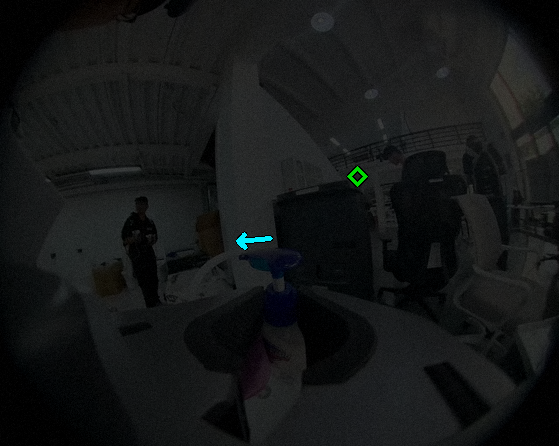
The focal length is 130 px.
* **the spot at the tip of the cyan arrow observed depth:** 2 ft.
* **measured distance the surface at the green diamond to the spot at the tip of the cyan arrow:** 18 ft.
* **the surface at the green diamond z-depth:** 16 ft.
